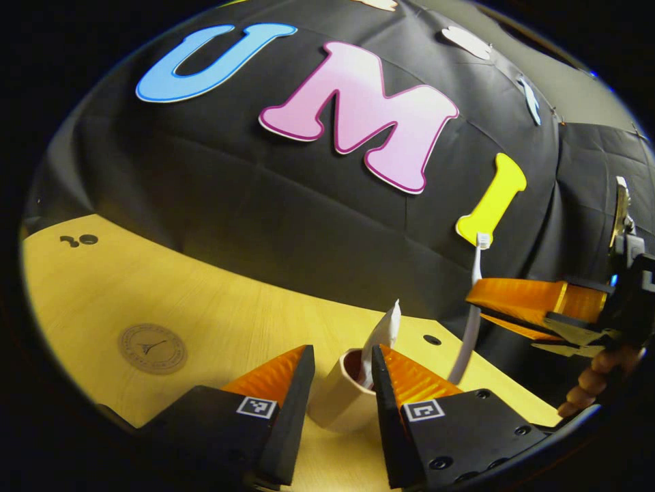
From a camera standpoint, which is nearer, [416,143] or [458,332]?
[416,143]

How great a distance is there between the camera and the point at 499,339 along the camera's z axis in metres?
0.57

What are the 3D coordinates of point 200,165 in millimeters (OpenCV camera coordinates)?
(-240, -169, 331)

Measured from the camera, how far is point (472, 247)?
0.50m

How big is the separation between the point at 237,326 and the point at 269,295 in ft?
0.49

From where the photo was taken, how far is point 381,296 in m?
0.54

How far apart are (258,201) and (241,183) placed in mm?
52

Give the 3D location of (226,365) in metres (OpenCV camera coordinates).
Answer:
(-0.128, 0.162, 0.207)

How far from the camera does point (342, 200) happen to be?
40.7 centimetres

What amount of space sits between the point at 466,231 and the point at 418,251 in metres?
0.15

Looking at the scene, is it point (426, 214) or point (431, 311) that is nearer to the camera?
point (426, 214)

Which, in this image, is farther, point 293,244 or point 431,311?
point 431,311

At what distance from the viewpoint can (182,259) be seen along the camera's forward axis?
411mm

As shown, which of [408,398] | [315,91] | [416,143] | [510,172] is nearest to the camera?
[408,398]

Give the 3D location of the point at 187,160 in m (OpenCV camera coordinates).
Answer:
(-0.269, -0.182, 0.320)

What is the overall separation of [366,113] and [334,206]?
21.6 centimetres

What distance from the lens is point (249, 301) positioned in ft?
1.27

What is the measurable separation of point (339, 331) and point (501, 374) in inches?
17.15

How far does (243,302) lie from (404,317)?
444 mm

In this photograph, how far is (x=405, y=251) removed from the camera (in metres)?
0.48

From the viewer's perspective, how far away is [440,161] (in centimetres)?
39.7

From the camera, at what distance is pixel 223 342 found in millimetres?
249

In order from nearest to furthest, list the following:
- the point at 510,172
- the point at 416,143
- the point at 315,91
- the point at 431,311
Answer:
the point at 315,91 < the point at 416,143 < the point at 510,172 < the point at 431,311
